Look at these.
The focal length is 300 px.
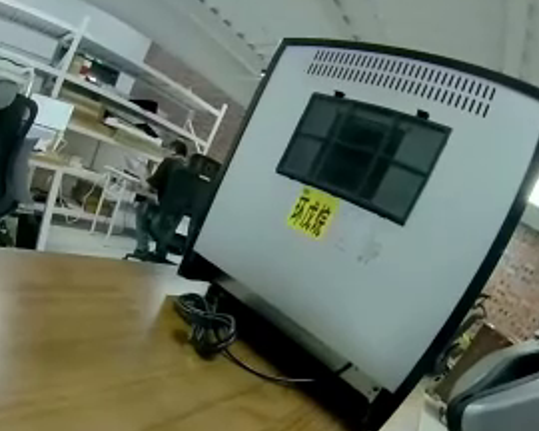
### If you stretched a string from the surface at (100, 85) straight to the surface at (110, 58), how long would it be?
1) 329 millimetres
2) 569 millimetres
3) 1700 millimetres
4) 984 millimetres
1) 329 millimetres

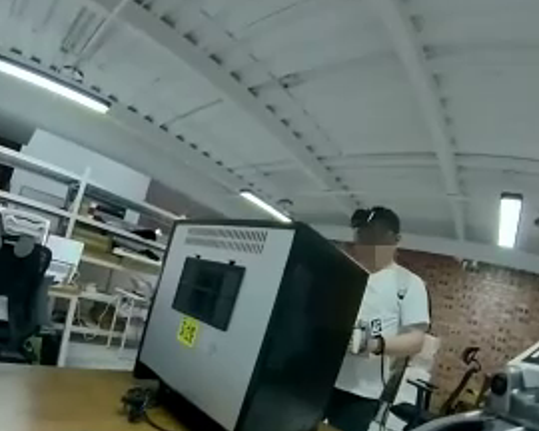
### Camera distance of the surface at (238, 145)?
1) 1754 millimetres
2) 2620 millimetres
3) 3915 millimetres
3) 3915 millimetres

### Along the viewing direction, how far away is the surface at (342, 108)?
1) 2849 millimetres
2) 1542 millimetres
1) 2849 millimetres

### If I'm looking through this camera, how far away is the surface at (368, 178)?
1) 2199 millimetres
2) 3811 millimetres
2) 3811 millimetres

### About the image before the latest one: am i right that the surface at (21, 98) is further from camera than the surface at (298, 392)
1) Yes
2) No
1) Yes

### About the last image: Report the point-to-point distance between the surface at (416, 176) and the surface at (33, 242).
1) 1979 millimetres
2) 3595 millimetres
2) 3595 millimetres

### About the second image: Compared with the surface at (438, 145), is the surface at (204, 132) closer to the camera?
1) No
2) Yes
1) No

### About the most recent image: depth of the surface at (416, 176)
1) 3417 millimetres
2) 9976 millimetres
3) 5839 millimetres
1) 3417 millimetres

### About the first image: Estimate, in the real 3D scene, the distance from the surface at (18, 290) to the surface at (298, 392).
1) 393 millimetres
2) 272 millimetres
1) 393 millimetres

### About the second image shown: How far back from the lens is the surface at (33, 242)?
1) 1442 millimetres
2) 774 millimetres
1) 1442 millimetres

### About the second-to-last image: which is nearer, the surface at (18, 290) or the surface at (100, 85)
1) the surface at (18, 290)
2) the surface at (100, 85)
1) the surface at (18, 290)

